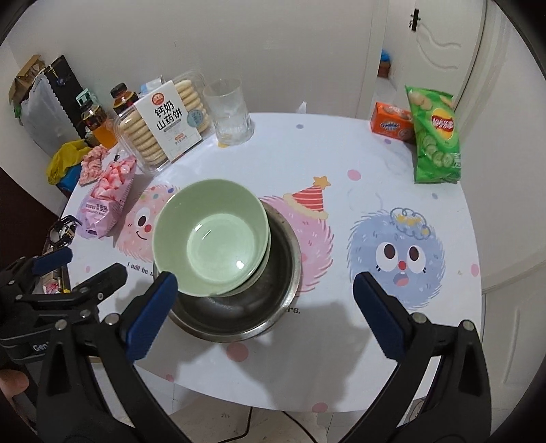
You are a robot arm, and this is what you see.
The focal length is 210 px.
[INFO] the spot at (202, 137) distance from lens: 41.7 centimeters
[INFO] farthest of the spot at (209, 155) and the spot at (195, 65): The spot at (195, 65)
[INFO] sensor-to-spot at (254, 64) distance: 80.3 centimeters
[INFO] camera proximity the spot at (338, 128) vs the spot at (116, 209): The spot at (116, 209)
[INFO] the spot at (429, 153) range from camera: 28.0 centimeters
